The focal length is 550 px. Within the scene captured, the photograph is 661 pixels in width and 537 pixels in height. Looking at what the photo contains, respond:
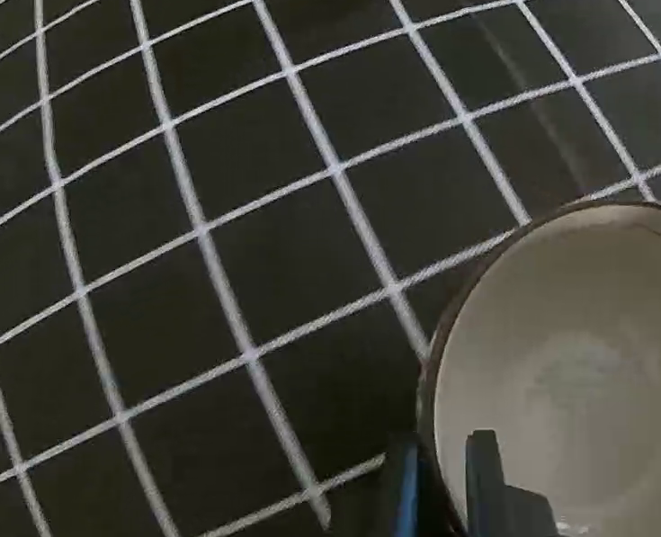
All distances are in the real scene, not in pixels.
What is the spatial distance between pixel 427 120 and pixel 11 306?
16.1 cm

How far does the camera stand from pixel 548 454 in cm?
13.1

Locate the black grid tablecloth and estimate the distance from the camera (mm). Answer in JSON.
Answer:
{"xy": [251, 102], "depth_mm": 190}

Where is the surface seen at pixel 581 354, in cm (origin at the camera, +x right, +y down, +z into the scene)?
(6.5, 2.3, 13.3)

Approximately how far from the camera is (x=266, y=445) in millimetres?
156

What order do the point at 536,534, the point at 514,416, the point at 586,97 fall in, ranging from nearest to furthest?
the point at 536,534 < the point at 514,416 < the point at 586,97

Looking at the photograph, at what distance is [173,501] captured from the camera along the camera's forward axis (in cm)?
15.3

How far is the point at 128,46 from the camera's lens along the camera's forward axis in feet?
0.67

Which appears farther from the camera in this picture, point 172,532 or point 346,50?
point 346,50

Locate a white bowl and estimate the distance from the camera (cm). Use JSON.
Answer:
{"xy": [611, 389], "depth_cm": 13.0}

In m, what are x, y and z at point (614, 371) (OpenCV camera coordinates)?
(0.074, 0.027, 0.131)

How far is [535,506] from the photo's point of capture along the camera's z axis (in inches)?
3.21

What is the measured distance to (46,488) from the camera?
15.6 cm

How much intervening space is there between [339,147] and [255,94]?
38 millimetres

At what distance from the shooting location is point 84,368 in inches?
6.56

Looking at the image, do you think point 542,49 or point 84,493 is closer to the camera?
point 84,493

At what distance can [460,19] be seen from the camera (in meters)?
0.20

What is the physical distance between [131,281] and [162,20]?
0.360ft

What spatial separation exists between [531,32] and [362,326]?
0.13 meters
